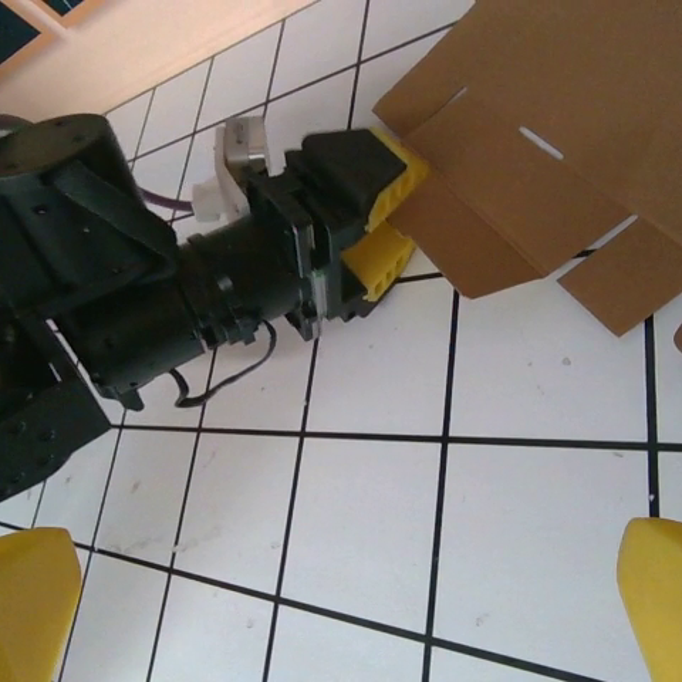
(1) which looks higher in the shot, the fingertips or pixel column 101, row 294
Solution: pixel column 101, row 294
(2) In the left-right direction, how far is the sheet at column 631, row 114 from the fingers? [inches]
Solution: right 6.3 inches
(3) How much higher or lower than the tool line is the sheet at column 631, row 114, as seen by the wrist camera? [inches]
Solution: up 2.0 inches
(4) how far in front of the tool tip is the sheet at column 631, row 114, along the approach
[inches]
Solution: 10.2 inches
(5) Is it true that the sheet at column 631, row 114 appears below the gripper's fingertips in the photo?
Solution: no
